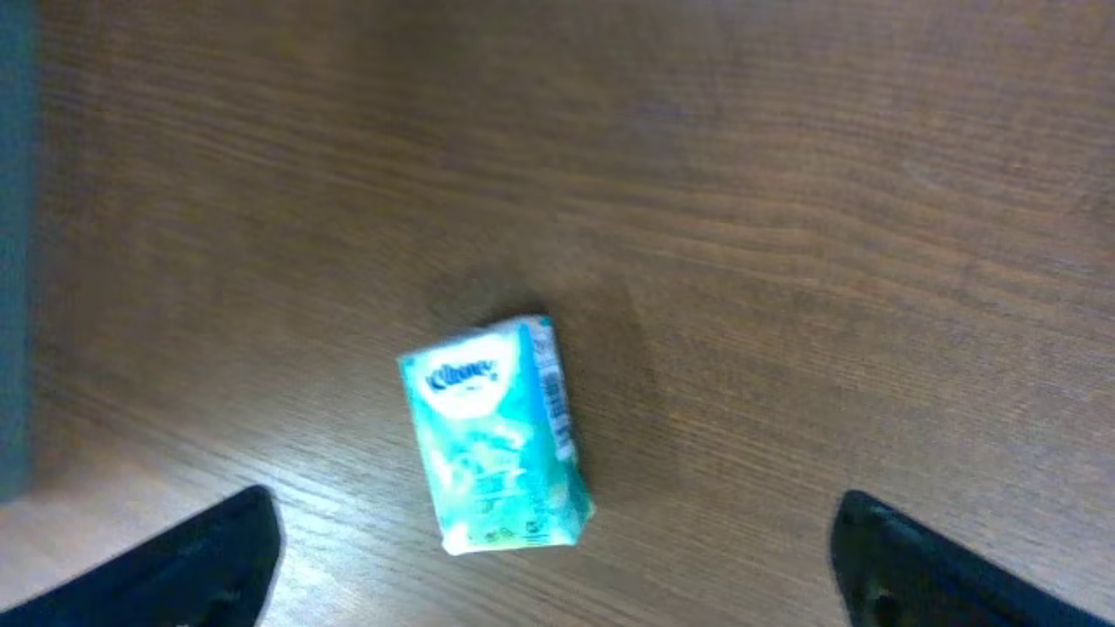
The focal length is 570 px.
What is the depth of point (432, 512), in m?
0.237
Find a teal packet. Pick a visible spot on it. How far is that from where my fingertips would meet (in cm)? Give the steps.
Where the fingertips would meet: at (551, 518), depth ≈ 9.5 cm
Teal packet: at (481, 380), depth ≈ 18.9 cm
Forward = object depth - fingertip depth = 18.9 - 9.5 = 9.4 cm
Right of the fingertips ≈ -2.3 cm
Down from the fingertips ≈ -1.2 cm
Straight-line distance = sqrt(forward^2 + right^2 + down^2) = sqrt(9.4^2 + (-2.3)^2 + (-1.2)^2) = 9.8 cm
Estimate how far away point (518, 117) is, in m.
0.215
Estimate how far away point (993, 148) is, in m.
0.160
